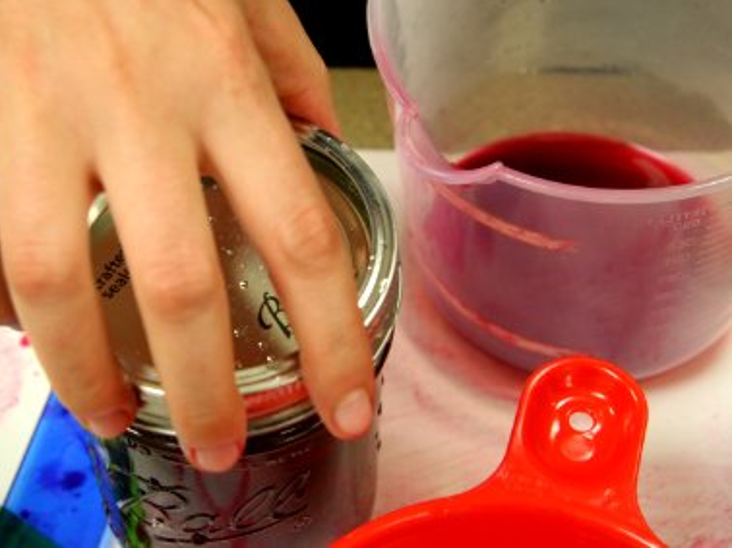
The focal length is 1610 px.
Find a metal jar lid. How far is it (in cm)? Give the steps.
Position in the image: (258, 293)
Edge pixels: (122, 366), (394, 219)
Size in the image = √((394 − 122)² + (366 − 219)²) = 309 px
Physical size ≈ 6.9 cm
Depth = focal length × physical size / size in the image = 1610 × 6.9 / 309 = 36.0 cm
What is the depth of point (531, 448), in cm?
36.5
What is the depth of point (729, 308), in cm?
44.0
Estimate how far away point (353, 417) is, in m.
0.33
